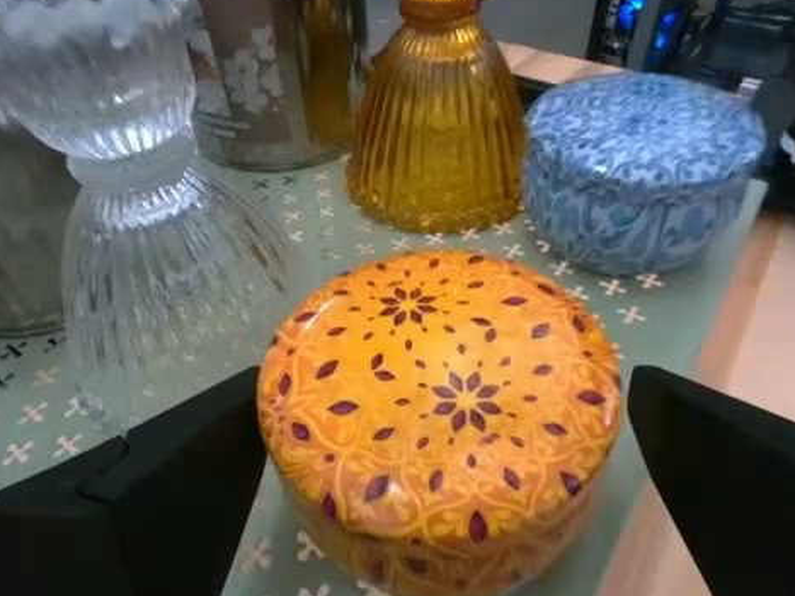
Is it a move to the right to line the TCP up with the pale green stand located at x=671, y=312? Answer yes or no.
Yes.
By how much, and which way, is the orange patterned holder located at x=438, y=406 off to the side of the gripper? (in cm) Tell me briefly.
0.5 cm to the left, roughly.
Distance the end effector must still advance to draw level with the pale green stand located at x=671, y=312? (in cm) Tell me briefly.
5.0 cm along the approach axis.
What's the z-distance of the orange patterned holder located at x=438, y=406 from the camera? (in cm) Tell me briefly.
8.5 cm or so.
